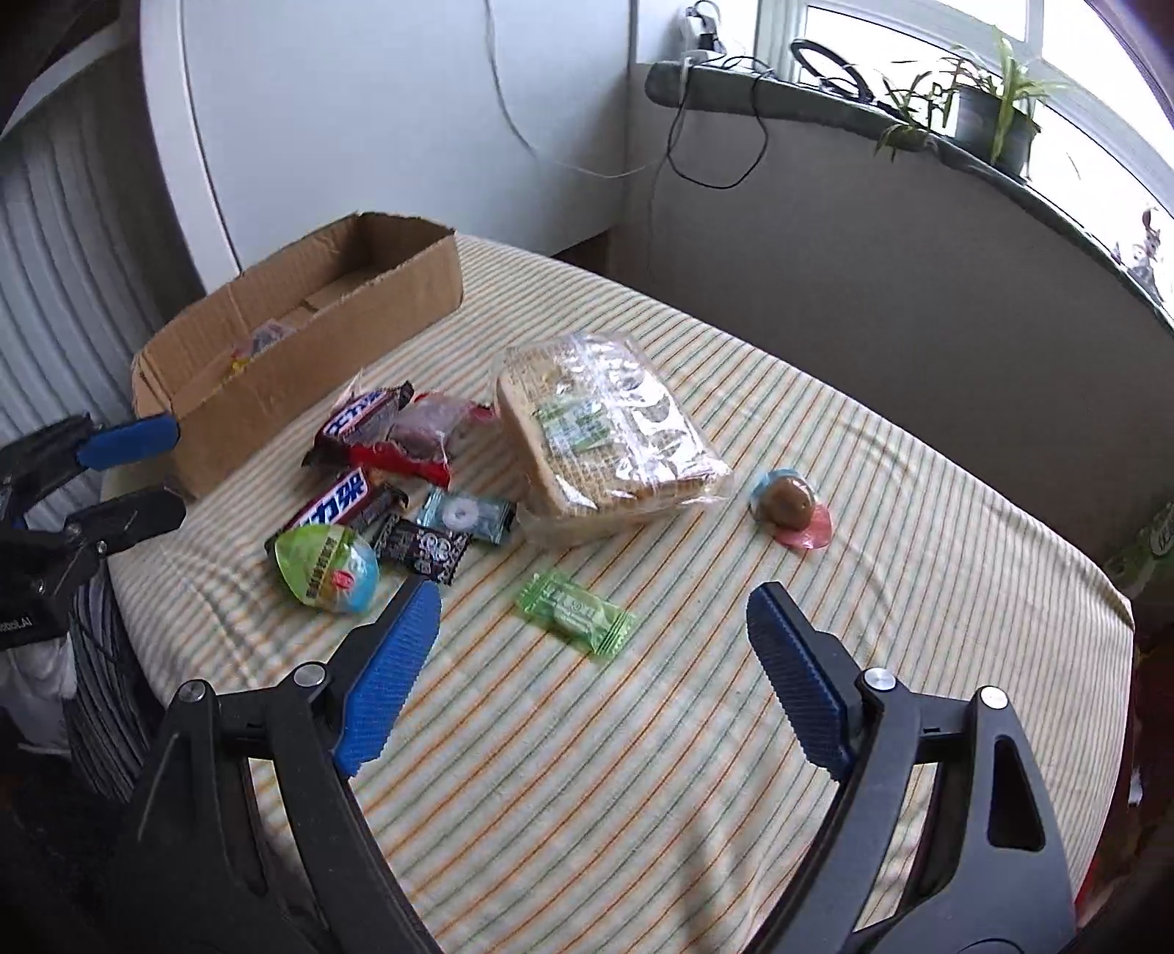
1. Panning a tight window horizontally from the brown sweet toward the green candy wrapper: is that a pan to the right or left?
left
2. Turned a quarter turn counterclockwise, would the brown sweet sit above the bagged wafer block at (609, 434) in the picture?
yes
